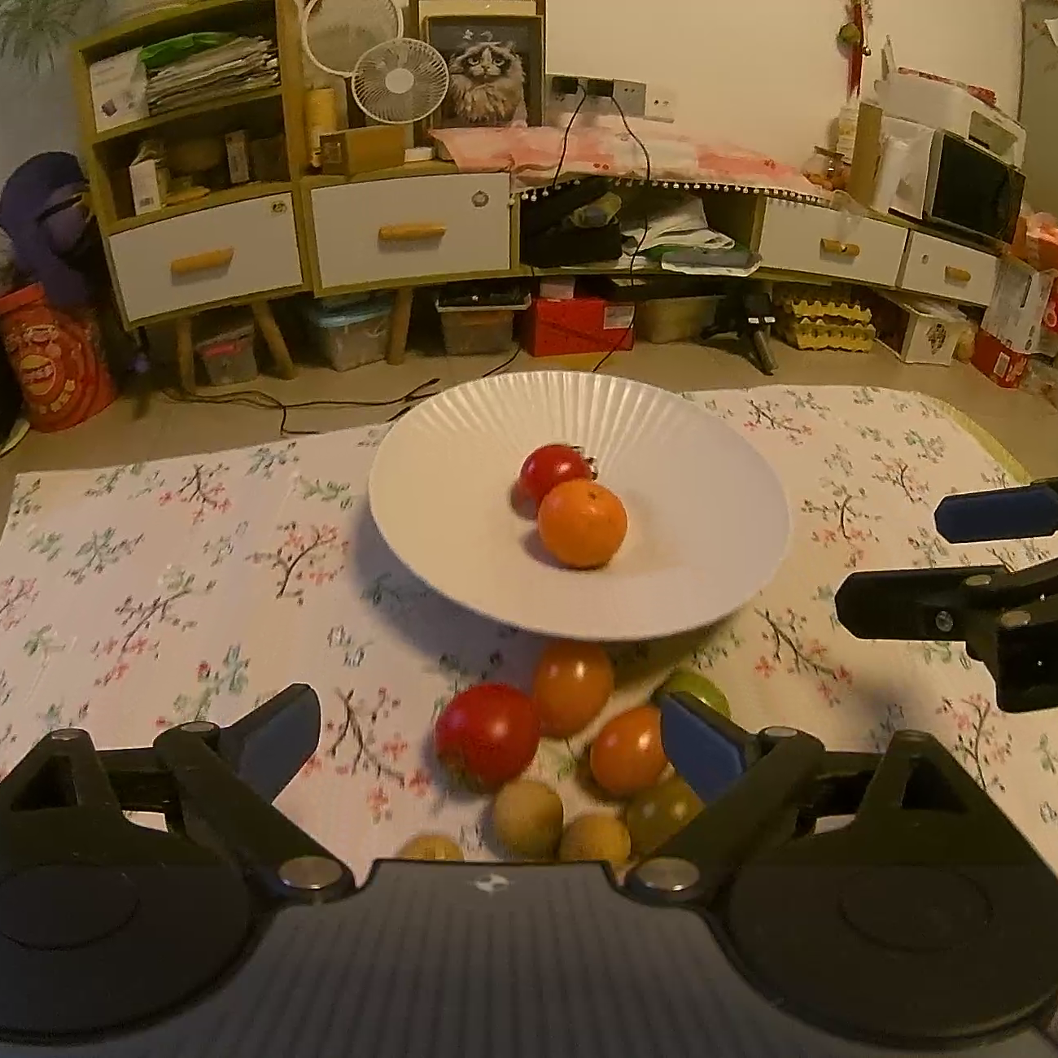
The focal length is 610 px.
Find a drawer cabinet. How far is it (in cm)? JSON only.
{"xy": [412, 233], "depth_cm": 96.3}
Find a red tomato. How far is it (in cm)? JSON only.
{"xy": [554, 473], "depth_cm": 30.4}
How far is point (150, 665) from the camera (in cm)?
25.3
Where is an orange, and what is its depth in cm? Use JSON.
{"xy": [583, 523], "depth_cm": 27.6}
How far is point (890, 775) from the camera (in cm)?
7.2
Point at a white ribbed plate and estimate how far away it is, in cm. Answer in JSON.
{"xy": [428, 522], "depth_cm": 28.2}
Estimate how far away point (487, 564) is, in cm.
27.4
